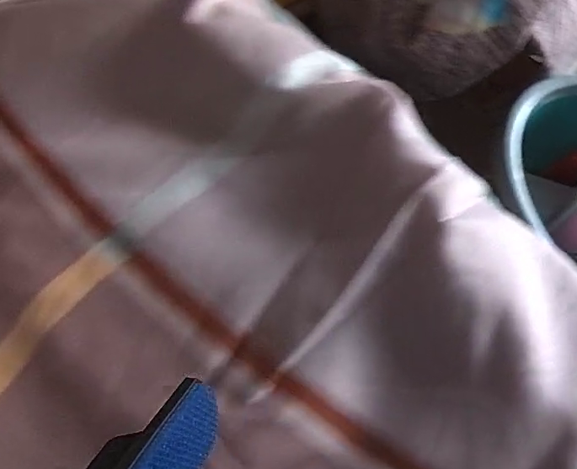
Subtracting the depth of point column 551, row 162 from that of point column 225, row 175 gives -20.2 cm.
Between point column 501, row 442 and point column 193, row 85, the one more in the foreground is point column 501, row 442.
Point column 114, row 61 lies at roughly 23.9 cm from the camera.
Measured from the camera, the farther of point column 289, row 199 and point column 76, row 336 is point column 289, row 199.
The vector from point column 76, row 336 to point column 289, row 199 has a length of 10.2 cm.
